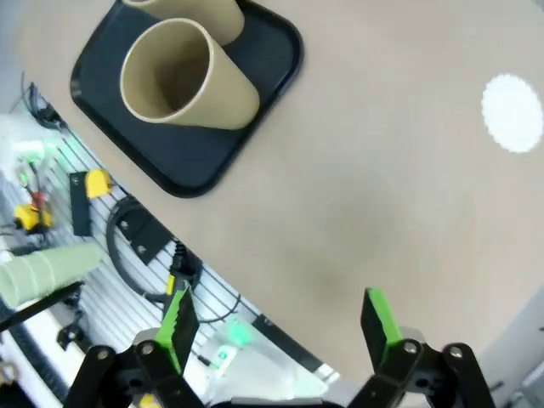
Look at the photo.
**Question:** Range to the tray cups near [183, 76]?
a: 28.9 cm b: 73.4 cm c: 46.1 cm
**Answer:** a

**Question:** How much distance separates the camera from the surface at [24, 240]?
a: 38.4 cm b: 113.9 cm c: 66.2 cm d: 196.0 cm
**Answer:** c

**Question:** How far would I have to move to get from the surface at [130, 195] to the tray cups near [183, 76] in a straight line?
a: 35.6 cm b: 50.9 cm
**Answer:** a

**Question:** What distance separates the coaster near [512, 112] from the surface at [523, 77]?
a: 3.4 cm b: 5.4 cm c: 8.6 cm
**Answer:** b

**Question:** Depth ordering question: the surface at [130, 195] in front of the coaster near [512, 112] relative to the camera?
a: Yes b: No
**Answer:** b

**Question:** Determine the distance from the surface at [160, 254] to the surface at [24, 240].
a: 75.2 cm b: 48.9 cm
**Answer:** b

